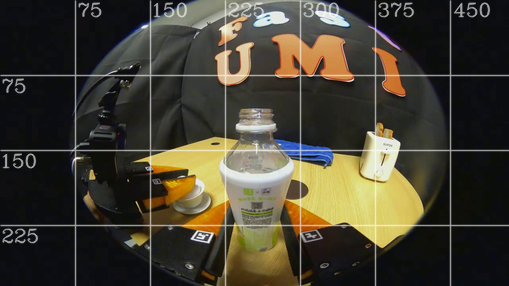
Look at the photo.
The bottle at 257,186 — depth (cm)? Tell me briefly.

It's roughly 8.0 centimetres from the lens.

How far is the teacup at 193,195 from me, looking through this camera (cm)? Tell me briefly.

Roughly 20.7 centimetres.

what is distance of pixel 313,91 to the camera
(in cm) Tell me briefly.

It's about 42.2 centimetres away.

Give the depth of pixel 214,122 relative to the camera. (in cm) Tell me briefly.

Looks like 74.2 centimetres.

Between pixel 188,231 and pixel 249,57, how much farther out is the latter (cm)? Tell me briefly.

Depth difference is 43.3 centimetres.

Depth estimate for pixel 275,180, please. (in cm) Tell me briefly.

Estimated at 8.2 centimetres.

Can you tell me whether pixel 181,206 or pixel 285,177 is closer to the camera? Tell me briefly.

It looks like pixel 285,177 is nearer.

